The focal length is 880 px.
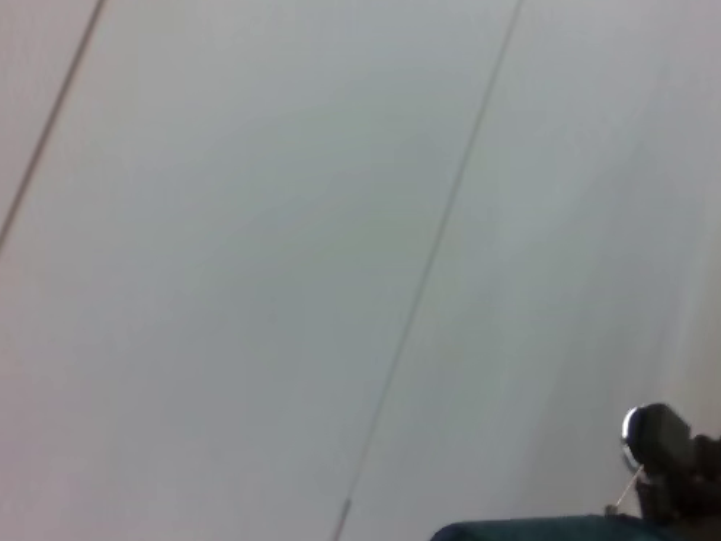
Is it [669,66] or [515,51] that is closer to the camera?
[515,51]

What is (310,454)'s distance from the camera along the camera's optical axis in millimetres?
658

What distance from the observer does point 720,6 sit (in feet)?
3.551

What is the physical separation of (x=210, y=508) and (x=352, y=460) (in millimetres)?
144

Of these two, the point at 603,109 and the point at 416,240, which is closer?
the point at 416,240

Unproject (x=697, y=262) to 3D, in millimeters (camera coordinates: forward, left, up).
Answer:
(1188, -448, 11)

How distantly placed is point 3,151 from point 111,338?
123mm

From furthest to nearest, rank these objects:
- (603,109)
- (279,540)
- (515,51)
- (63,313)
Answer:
(603,109), (515,51), (279,540), (63,313)

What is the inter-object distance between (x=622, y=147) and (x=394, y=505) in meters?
0.459

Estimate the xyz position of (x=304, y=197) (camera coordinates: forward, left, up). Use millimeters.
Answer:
(596, 38, 50)

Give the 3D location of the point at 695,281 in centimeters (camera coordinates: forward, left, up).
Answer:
(119.6, -44.9, -1.5)

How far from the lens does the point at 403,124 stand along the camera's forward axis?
25.97 inches

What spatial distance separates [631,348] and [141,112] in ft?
2.510

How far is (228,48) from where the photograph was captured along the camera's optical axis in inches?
20.63

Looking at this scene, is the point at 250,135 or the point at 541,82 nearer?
the point at 250,135

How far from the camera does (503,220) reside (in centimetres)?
79.6

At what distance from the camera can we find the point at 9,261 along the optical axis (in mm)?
448

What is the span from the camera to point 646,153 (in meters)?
1.000

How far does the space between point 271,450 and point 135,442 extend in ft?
0.390

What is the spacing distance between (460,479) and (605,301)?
0.291 meters

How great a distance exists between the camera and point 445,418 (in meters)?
0.791

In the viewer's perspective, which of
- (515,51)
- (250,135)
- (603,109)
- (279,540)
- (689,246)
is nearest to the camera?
(250,135)

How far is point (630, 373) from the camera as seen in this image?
1.091m
